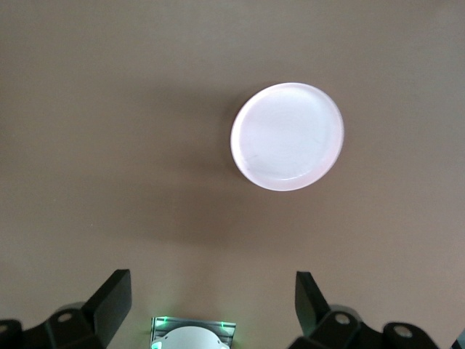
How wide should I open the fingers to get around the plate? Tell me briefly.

roughly 0.186m

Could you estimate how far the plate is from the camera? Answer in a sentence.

I'd say 0.478m.

